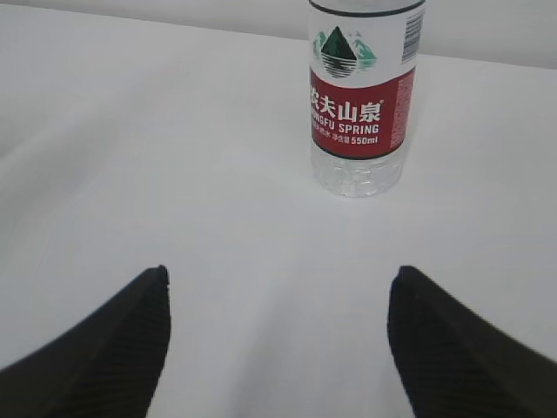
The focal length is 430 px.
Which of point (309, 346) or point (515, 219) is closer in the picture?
point (309, 346)

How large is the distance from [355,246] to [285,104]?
18.3cm

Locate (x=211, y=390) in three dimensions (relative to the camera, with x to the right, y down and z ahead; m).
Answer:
(-0.033, 0.094, 0.205)

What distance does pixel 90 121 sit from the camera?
0.400m

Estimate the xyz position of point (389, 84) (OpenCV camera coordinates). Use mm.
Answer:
(60, -60, 236)

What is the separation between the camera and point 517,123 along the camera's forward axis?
1.146ft

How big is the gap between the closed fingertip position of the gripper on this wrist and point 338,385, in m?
0.108

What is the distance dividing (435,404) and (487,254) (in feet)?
0.607

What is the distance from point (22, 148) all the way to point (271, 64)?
25.4 cm

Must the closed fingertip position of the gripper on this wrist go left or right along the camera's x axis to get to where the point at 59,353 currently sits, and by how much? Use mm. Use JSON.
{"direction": "left", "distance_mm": 38}

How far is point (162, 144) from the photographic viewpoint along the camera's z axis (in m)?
0.364

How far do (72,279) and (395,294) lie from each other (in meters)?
0.218

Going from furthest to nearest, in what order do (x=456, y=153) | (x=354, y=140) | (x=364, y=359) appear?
(x=456, y=153)
(x=354, y=140)
(x=364, y=359)

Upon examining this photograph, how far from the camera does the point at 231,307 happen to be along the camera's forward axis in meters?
0.239

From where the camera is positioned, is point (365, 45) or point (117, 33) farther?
point (117, 33)

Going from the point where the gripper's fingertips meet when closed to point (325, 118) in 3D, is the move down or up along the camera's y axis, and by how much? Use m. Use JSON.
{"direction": "up", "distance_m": 0.071}

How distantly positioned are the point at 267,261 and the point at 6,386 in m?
0.199

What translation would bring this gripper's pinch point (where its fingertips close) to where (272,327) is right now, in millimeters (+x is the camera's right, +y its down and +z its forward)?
(-3, 46, 106)

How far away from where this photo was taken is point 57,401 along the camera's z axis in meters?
0.062

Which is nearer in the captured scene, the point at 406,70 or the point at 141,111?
the point at 406,70

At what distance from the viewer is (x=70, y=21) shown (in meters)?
0.605

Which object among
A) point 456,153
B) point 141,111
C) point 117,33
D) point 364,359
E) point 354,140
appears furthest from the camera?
point 117,33

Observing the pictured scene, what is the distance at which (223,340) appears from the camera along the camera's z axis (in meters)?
0.224

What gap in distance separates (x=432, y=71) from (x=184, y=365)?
35.3 cm

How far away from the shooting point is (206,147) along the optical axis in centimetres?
35.6

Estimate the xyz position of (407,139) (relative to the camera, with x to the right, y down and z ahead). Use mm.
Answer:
(103, -43, 344)

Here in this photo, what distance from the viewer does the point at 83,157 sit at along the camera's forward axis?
358mm
